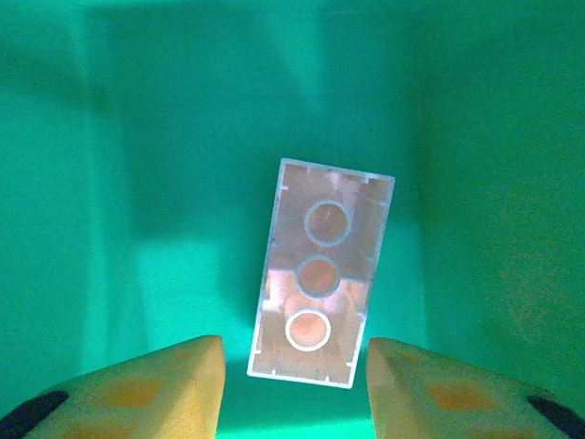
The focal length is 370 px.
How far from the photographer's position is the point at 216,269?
123 mm

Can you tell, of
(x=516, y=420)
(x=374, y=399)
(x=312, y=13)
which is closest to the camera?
(x=516, y=420)

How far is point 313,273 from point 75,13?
3.92 inches

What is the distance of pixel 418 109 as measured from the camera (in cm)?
11.6

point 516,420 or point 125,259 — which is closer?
point 516,420

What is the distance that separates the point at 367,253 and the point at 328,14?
0.074 m

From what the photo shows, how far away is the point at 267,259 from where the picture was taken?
0.102m

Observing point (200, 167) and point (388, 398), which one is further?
point (200, 167)

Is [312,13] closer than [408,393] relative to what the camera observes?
No

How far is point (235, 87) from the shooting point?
0.114m

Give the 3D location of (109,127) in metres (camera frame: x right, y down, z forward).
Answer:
(-0.056, -0.028, 0.111)

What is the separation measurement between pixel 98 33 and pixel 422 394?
12.5 centimetres

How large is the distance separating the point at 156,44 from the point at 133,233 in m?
0.058

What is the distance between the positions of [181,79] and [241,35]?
0.075 ft

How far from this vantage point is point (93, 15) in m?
0.106

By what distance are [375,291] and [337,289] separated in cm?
2.9

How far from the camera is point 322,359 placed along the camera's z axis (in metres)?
0.109

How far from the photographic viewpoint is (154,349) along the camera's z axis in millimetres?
124

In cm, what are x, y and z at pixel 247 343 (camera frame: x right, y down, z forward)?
(-1.6, 4.3, 12.7)

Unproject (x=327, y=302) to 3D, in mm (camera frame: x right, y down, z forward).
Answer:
(10, 24, 106)

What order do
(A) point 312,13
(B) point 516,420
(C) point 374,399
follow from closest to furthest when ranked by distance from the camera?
(B) point 516,420 < (C) point 374,399 < (A) point 312,13

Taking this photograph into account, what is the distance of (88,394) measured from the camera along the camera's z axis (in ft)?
0.204

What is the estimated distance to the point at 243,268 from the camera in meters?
0.124
